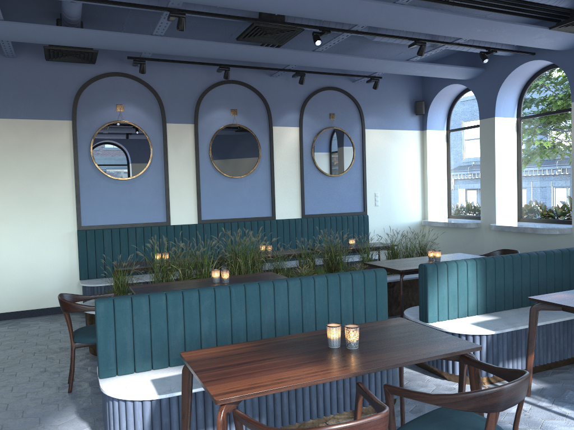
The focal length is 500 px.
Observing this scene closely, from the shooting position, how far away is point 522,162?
7.98 metres

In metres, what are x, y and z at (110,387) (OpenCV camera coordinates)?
(-1.06, 1.04, 2.99)

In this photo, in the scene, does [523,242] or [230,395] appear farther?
[523,242]

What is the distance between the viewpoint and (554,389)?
386 cm

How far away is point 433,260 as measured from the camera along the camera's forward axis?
227 inches

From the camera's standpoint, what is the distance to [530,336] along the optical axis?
12.2ft

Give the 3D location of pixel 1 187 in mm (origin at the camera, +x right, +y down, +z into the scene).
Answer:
(-3779, -368, 6590)

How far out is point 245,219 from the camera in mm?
7972

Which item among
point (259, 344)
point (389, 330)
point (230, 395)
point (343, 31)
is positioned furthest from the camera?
point (343, 31)

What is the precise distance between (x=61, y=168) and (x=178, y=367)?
460 cm

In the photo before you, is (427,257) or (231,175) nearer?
(427,257)

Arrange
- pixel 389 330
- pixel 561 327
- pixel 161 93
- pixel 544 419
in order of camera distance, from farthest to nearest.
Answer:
pixel 161 93 → pixel 561 327 → pixel 544 419 → pixel 389 330

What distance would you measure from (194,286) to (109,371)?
1484mm

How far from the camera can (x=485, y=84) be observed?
7965mm

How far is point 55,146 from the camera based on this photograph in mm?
6839

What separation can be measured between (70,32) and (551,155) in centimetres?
679

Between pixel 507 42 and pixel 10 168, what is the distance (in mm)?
6626

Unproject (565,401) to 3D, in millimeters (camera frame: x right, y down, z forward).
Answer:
(2036, 1368, 3637)

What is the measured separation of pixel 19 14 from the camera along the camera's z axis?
616 centimetres

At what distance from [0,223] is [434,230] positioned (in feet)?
23.1

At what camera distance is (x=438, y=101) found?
30.1ft

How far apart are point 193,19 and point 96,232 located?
126 inches

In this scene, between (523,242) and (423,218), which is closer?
(523,242)
